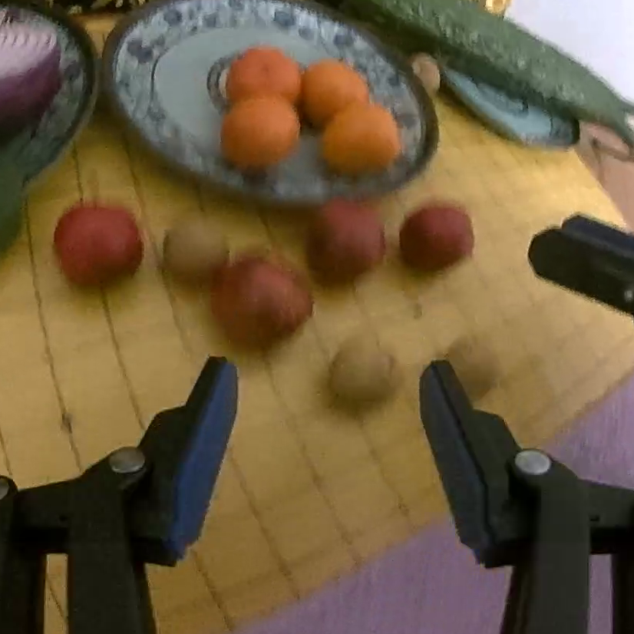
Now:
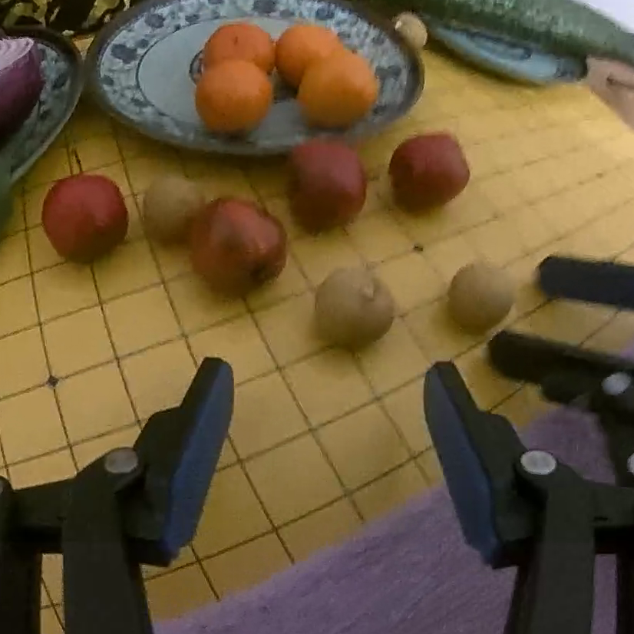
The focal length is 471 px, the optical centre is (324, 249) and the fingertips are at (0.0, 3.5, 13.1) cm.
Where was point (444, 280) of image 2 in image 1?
[440, 345]
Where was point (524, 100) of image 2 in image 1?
[520, 160]
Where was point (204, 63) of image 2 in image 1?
[228, 85]
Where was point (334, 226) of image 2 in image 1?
[345, 282]
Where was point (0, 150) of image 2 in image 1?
[6, 149]
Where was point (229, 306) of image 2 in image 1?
[247, 358]
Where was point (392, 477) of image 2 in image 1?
[386, 524]
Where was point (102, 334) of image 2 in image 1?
[115, 370]
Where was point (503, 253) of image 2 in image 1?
[492, 322]
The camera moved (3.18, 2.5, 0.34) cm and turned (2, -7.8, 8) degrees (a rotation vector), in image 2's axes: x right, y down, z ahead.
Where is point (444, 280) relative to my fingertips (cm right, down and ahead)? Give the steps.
In image 1: (440, 345)
Lens distortion: small
With the camera's turn undone = (440, 345) rotated by (-2, 7.8, -8) degrees = (526, 344)
Parallax in x = 526 - 444 = 82 px
Pixels from centre = 526 - 324 = 202 px
Depth = (focal length * move right - pixels from centre * move ahead) / parallax = (471 * 3.18 - 202 * 0.34) / 82 = (1497.78 - 68.68) / 82 = 1429.1 / 82 = 17.4 cm
Right of the camera: about 4.6 cm
Down from the camera: about 1.2 cm
From the fingertips = (right, down, depth) - fingertips = (4.6, 1.2, 17.4) - (0.0, 3.5, 13.1) = (4.6, -2.3, 4.3) cm
Between the fingers? no
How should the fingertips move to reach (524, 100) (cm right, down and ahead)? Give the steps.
In image 1: (520, 160)
Lens distortion: too large to triangulate
Depth: about 27.2 cm
Right of the camera: about 12.9 cm
Down from the camera: about -9.6 cm
From the fingertips = (right, down, depth) - fingertips = (12.9, -9.6, 27.2) - (0.0, 3.5, 13.1) = (12.9, -13.1, 14.1) cm
Between the fingers? no
